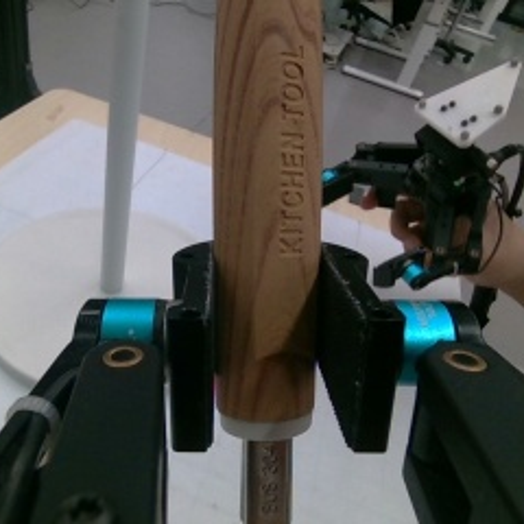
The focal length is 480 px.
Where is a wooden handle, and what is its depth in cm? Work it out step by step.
Location: (267, 49)
Edges: (215, 211), (319, 211)
Size in the image = 319 - 215 = 104 px
Actual size: about 2.0 cm
Distance = focal length * actual size / size in the image = 480 * 2.0 / 104 = 9.2 cm
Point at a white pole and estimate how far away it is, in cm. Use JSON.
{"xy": [118, 199], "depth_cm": 33.6}
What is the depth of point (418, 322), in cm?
8.1
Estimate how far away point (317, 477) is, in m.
0.33
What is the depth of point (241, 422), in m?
0.09
